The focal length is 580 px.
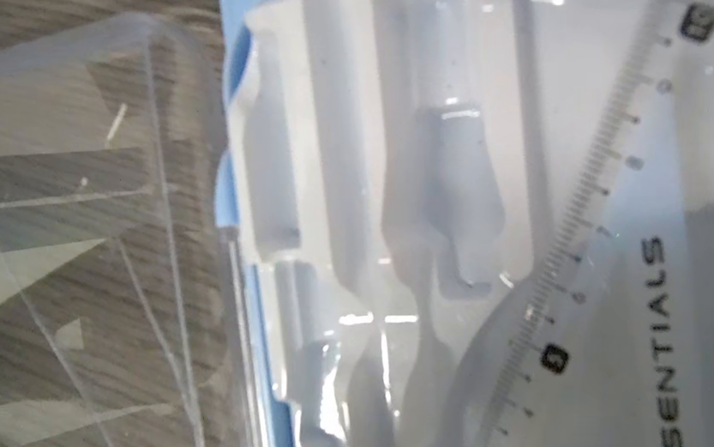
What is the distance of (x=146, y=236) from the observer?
0.473ft

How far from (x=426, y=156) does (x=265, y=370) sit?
0.162 feet

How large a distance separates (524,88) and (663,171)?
23 millimetres

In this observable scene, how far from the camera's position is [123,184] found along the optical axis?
0.146 m

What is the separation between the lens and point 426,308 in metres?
0.093

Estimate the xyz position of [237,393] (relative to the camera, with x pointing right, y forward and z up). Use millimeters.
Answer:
(-25, 137, -35)

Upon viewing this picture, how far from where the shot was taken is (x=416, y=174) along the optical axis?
0.092 m

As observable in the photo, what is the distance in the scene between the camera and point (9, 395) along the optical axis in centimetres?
17.3

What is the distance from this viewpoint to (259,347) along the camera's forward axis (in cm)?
11.3

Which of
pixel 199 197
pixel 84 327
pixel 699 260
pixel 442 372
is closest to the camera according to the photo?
pixel 699 260

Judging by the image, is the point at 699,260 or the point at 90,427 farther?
the point at 90,427

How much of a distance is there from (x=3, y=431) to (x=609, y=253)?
169 millimetres

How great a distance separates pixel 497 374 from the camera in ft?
0.292

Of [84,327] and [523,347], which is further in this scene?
[84,327]

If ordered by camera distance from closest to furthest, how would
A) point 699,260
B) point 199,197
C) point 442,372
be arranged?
point 699,260
point 442,372
point 199,197

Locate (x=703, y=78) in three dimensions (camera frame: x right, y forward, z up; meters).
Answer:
(0.046, 0.069, 0.018)

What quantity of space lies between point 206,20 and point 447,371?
0.085 m

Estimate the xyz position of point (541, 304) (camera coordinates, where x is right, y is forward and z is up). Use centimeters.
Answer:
(2.8, 8.5, -1.2)

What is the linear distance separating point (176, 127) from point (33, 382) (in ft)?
0.258

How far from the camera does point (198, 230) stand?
0.448ft

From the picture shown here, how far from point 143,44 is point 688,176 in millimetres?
116

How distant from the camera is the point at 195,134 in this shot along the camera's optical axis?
134 mm
